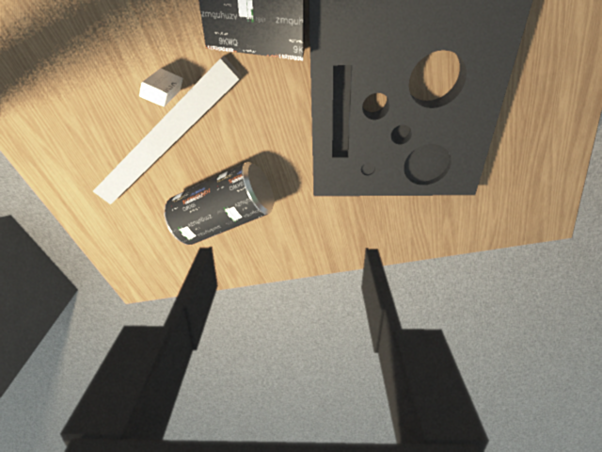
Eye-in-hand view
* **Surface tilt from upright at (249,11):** 66 degrees
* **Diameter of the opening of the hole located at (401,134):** 0.023 m
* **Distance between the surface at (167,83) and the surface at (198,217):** 0.146 m
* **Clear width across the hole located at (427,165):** 0.052 m
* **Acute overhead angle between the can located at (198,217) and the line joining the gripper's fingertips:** 27 degrees
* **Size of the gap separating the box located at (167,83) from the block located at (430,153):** 0.138 m
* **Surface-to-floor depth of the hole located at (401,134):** 0.013 m
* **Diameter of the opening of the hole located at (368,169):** 0.017 m
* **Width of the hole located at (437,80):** 0.055 m
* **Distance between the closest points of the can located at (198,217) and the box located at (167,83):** 0.096 m
